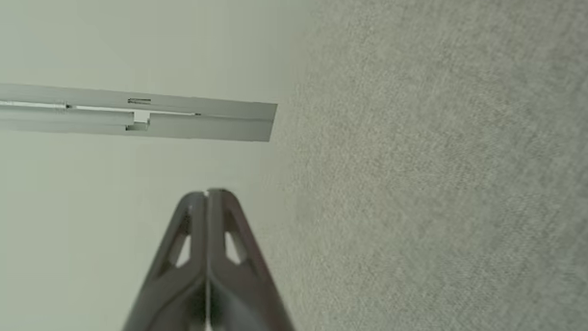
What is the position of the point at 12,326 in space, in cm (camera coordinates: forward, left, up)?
(89.4, 57.9, -34.1)

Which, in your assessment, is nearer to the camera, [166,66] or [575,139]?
[575,139]

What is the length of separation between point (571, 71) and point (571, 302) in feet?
0.22

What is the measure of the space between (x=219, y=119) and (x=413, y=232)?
1.938 ft

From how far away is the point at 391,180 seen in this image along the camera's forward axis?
241mm

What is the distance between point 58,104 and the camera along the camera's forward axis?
0.69m

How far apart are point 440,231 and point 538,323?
5.0 centimetres

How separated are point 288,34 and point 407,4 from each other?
511 millimetres

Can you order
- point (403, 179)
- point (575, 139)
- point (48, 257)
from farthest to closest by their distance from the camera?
point (48, 257) → point (403, 179) → point (575, 139)

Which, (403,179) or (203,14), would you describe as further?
(203,14)

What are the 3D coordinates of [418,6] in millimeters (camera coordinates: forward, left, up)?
(233, -55, 72)

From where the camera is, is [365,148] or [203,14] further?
[203,14]

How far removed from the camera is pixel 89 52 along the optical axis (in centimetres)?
66.1

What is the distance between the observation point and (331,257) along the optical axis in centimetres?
29.3

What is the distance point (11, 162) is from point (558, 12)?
2.526 feet

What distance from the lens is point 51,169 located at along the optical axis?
0.74 meters

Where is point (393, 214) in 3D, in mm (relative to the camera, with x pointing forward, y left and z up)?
(237, -45, -23)

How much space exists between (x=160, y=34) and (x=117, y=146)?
20.3 centimetres

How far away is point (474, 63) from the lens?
197 millimetres

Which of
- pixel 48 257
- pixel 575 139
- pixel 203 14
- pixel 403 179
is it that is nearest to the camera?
pixel 575 139

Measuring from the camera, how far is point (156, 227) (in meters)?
0.85

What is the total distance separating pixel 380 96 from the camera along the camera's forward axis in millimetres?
255

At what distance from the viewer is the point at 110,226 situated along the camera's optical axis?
82.8cm
